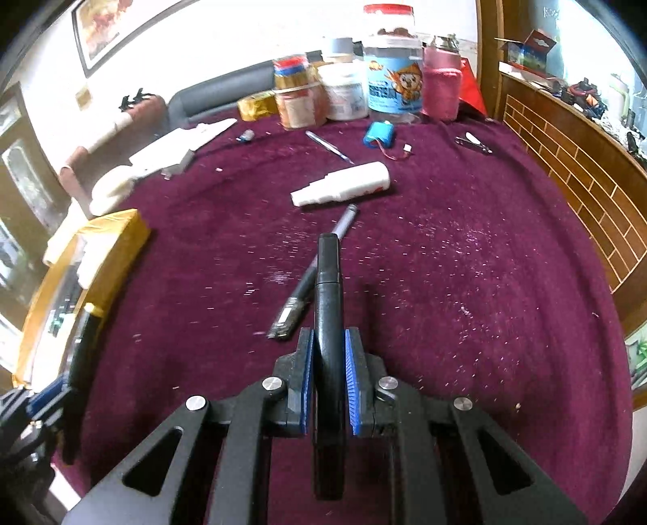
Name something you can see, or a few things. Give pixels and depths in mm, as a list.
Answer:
- black pen [328,291]: 128 mm

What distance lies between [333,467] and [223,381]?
10.1cm

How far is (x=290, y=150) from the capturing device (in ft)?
1.100

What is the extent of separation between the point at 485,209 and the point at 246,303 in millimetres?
250

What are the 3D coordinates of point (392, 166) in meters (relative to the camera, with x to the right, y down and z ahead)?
(0.083, -0.132, 0.277)

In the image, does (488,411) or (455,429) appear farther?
(488,411)

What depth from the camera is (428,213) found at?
22.2 cm

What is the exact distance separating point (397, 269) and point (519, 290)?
0.359ft

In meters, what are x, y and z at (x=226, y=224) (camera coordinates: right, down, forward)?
(-0.107, -0.054, 0.253)

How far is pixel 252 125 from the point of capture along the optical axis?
0.450 metres

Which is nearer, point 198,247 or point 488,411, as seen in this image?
point 488,411

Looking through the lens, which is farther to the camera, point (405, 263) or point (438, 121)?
point (438, 121)

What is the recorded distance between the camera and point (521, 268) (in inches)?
6.72

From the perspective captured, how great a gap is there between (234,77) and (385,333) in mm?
1632

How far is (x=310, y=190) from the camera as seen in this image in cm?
23.2

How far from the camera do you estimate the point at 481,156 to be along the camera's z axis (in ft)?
0.905

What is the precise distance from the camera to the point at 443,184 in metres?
0.246

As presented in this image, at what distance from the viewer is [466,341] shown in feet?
0.480
